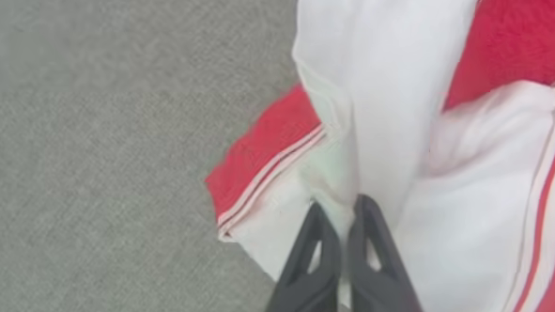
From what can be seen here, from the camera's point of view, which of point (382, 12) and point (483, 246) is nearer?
point (382, 12)

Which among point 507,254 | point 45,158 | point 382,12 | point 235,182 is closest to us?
point 382,12

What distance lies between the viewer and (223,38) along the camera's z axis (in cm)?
25.7

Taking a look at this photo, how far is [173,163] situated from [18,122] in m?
0.100

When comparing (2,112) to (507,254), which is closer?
(507,254)

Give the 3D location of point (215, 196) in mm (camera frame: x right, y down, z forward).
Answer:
(-30, 21, 244)

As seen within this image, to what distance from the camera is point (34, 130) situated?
28.6cm

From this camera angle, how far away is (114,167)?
0.873ft

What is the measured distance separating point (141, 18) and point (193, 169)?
0.297 ft

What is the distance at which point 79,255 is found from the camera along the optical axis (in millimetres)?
266

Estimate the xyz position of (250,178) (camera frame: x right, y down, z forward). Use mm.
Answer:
(-12, 11, 231)

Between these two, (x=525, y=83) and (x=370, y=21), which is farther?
(x=525, y=83)

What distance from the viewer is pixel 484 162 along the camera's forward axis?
202mm

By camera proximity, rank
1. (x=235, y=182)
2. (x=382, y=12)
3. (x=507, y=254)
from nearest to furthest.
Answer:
(x=382, y=12)
(x=507, y=254)
(x=235, y=182)

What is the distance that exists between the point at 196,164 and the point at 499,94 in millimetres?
157

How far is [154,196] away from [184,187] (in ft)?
0.056

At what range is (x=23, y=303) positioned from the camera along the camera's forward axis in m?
0.272

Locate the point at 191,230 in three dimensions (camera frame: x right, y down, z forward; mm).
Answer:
(-43, 39, 249)

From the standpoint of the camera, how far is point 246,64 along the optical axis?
0.251 meters

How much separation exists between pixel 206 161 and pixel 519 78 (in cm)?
16.5

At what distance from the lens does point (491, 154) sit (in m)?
0.201

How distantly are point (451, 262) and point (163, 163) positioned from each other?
0.156m

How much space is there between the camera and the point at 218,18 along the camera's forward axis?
0.259 meters
